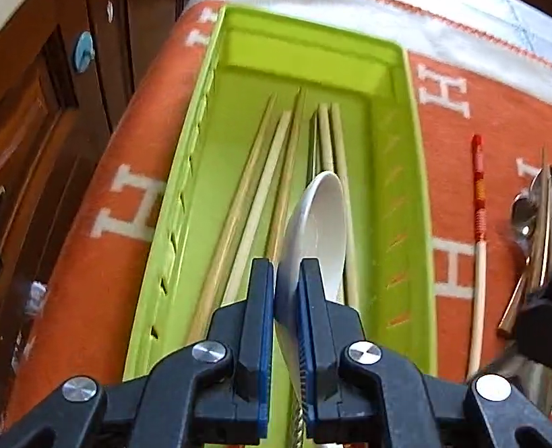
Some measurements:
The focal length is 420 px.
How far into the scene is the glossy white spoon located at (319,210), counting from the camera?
The z-distance from the camera to the glossy white spoon located at (319,210) is 134mm.
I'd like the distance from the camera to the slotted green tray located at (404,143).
From the viewpoint of this photo, the slotted green tray located at (404,143) is 210mm away.
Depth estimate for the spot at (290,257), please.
Measured from the camera, the spot at (290,257) is 116mm away.
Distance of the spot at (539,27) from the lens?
The camera depth at the spot at (539,27) is 400mm.
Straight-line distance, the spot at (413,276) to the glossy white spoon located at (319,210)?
The distance separating the spot at (413,276) and the glossy white spoon located at (319,210) is roughly 69mm.
